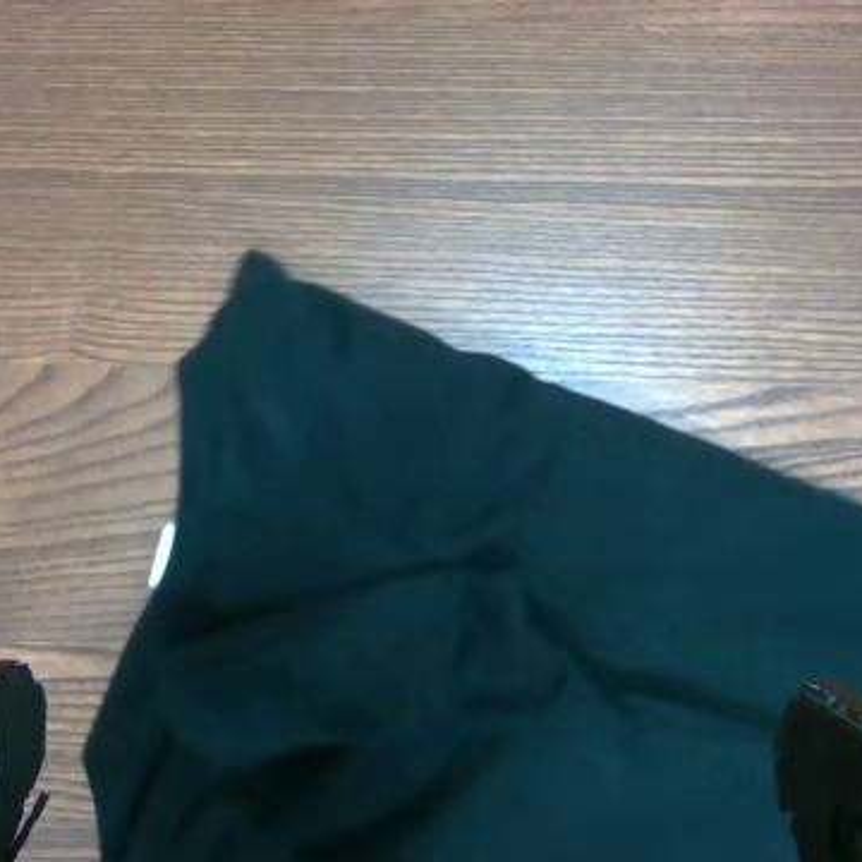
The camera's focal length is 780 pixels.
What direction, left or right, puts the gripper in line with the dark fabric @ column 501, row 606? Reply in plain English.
Right.
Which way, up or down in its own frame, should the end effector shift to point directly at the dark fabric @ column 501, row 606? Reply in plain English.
The gripper should go down.
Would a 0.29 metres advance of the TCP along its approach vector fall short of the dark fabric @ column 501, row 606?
nope
